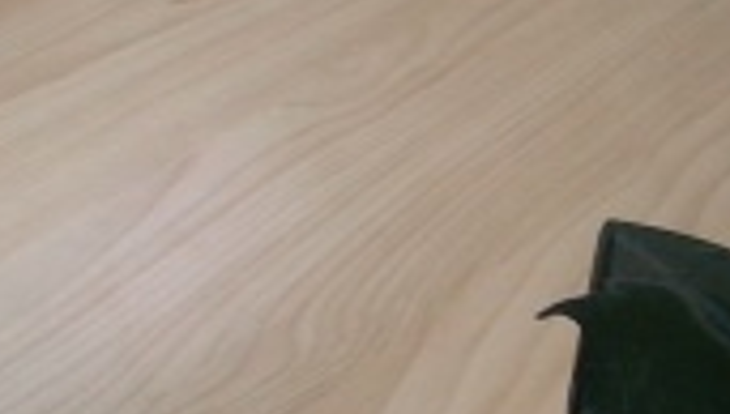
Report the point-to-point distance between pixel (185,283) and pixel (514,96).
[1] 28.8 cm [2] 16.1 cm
2
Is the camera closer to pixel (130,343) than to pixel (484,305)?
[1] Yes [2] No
1
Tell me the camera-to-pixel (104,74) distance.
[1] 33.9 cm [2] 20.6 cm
1
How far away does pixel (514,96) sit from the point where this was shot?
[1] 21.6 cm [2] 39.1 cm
2
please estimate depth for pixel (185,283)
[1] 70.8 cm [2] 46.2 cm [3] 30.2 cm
3
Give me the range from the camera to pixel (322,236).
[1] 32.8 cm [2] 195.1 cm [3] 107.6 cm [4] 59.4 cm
1
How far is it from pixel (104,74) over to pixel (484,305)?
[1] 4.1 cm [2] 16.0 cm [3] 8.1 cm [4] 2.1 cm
2
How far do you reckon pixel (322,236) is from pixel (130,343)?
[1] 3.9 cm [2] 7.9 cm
2
